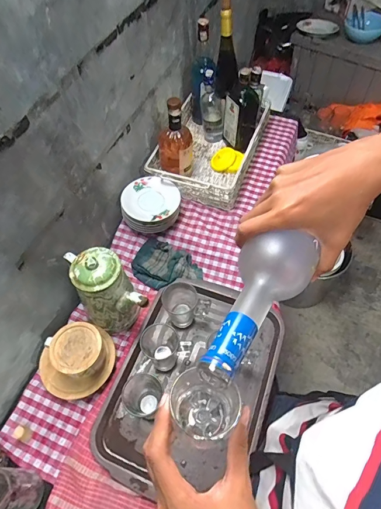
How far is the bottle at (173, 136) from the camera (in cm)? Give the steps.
Edges: (176, 97), (176, 174)
Real size: about 20.9 cm
Apparent size = 174 - 97 = 77 px
Focal length: about 340 px
Depth = focal length * real size / apparent size = 340 * 20.9 / 77 = 92.3 cm
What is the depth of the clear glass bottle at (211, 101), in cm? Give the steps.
Edges: (211, 69), (210, 142)
Real size: about 22.0 cm
Apparent size = sqrt((211 - 210)^2 + (142 - 69)^2) = 73 px
Depth = focal length * real size / apparent size = 340 * 22.0 / 73 = 102.5 cm
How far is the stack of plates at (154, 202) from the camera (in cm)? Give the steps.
Edges: (120, 203), (180, 203)
Real size: about 16.1 cm
Apparent size = 180 - 120 = 60 px
Depth = focal length * real size / apparent size = 340 * 16.1 / 60 = 91.2 cm
